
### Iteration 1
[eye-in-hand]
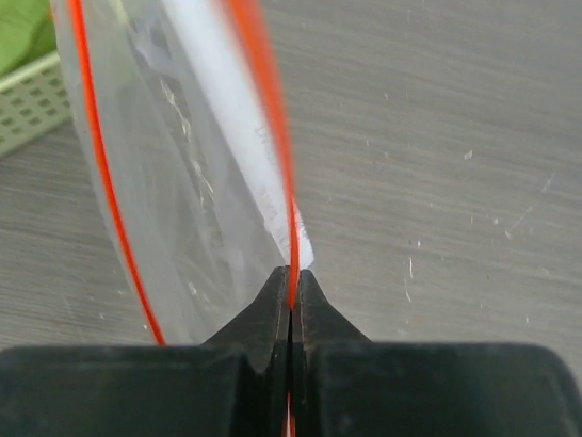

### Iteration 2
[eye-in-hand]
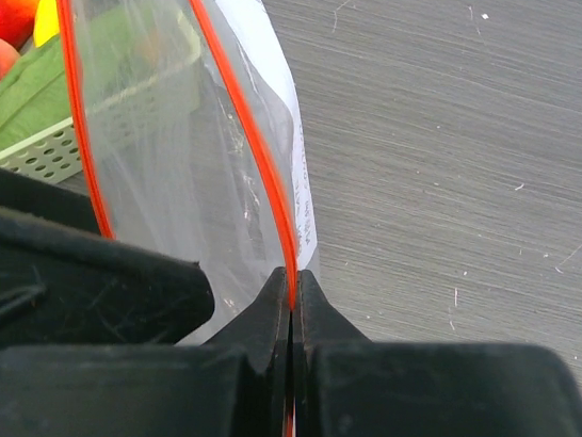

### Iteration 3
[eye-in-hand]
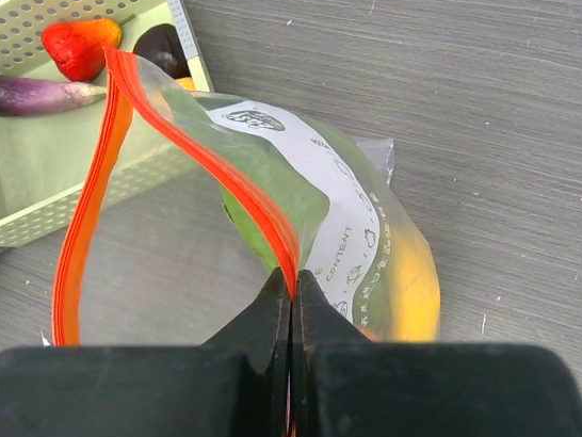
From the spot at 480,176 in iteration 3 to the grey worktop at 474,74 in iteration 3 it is 9.5 centimeters.
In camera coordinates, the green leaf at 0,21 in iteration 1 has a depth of 29.3 centimeters.
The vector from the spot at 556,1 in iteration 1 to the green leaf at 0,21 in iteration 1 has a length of 57.2 centimeters.
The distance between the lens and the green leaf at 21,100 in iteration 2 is 33.1 centimeters.
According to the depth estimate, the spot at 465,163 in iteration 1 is 41.9 centimeters from the camera.
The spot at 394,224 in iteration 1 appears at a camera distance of 38.9 centimeters.
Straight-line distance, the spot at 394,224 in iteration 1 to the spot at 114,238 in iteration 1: 24.6 centimeters.
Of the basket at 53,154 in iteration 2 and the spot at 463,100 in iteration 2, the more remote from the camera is the spot at 463,100 in iteration 2.
